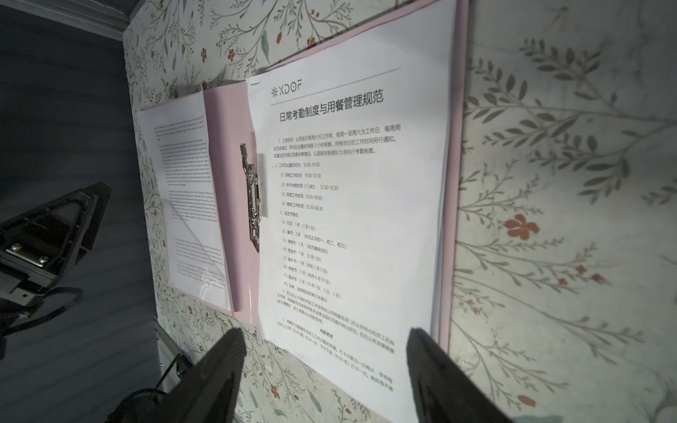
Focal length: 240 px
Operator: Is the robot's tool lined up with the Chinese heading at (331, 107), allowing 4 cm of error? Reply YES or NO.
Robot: NO
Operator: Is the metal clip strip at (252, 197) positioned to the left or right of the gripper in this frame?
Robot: left
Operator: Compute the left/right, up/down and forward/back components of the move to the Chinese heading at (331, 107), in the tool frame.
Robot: right by 0.7 cm / up by 6.6 cm / forward by 16.2 cm
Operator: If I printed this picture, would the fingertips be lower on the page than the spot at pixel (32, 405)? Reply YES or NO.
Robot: NO
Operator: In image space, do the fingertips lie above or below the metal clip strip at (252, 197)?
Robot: below
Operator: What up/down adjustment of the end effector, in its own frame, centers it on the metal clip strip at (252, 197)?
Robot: down by 3.6 cm
